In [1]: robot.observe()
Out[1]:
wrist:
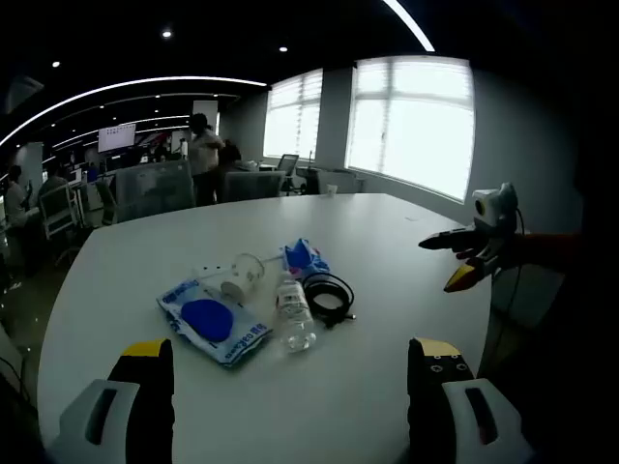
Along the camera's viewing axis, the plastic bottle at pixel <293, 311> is 32 cm out.
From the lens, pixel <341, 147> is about 304 cm away.
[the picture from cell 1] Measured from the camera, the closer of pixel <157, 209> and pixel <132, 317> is pixel <132, 317>.
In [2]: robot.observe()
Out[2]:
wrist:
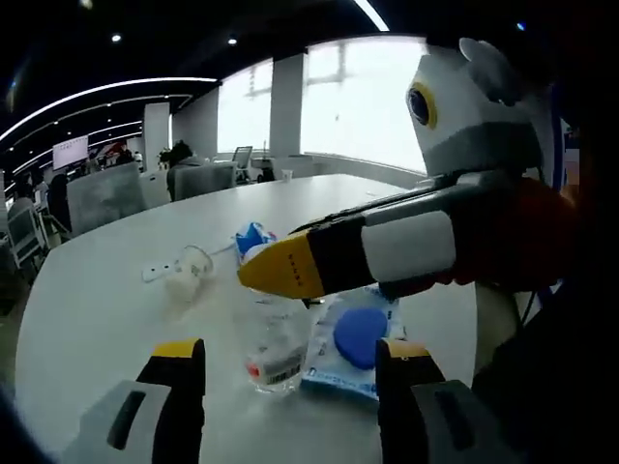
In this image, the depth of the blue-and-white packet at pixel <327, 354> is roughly 23 cm.
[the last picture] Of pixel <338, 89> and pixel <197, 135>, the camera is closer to pixel <338, 89>.
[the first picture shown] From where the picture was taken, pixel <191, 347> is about 28 cm away.
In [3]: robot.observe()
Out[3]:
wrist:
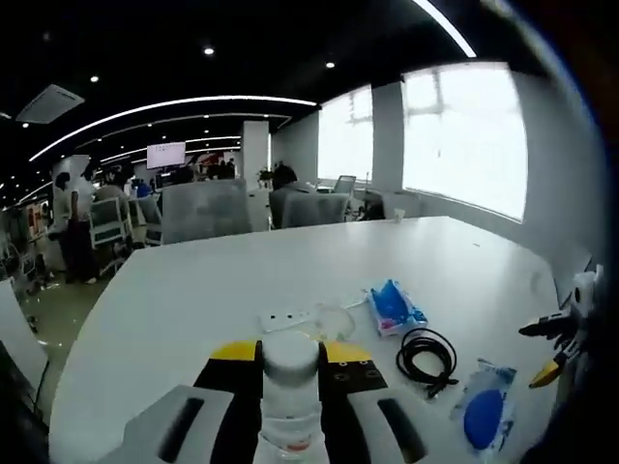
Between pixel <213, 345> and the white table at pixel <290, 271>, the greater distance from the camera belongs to the white table at pixel <290, 271>.
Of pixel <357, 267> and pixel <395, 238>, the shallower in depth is pixel <357, 267>.
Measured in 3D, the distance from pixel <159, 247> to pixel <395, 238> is 108 cm.
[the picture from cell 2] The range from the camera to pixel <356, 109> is 218 cm.
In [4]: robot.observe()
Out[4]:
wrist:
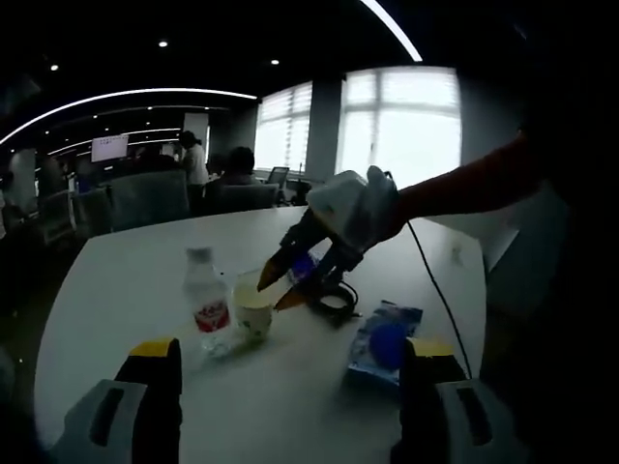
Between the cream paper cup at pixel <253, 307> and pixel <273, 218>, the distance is 78 cm.
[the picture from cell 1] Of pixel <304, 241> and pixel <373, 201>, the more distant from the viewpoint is pixel <373, 201>.
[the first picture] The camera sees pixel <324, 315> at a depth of 38 cm.
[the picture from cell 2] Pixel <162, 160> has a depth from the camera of 271 cm.
